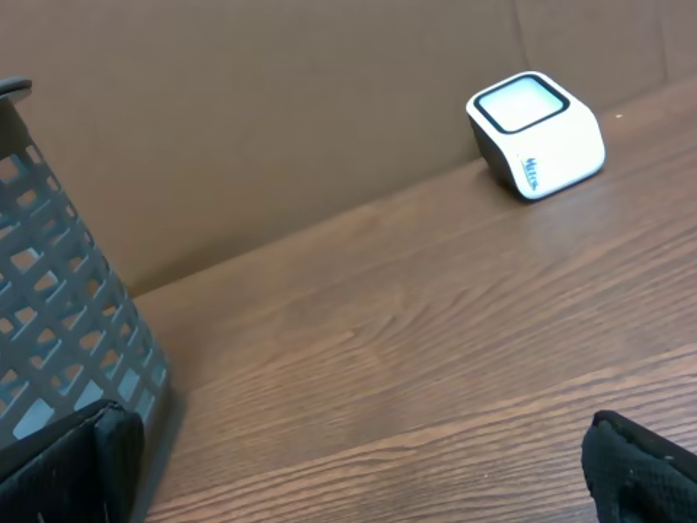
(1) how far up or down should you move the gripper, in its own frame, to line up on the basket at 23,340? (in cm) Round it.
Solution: 8 cm down.
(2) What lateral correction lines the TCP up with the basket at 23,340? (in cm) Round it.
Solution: 19 cm to the left.
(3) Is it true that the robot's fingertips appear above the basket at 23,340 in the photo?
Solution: No.
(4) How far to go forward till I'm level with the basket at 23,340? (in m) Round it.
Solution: About 0.15 m.
